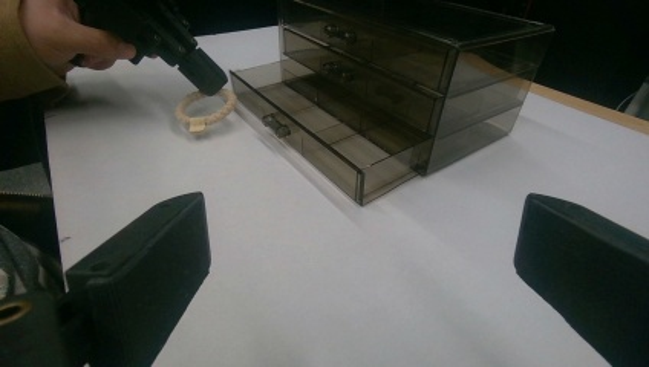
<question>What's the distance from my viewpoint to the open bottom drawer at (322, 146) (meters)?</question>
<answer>0.253 meters</answer>
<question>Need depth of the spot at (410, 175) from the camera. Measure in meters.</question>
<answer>0.269 meters</answer>
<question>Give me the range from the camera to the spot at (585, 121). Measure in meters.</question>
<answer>0.364 meters</answer>
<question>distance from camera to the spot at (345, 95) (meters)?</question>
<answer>0.318 meters</answer>
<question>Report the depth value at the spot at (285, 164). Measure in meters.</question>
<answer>0.281 meters</answer>
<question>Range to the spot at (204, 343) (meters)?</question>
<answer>0.158 meters</answer>
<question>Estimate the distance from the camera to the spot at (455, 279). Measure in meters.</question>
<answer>0.195 meters</answer>
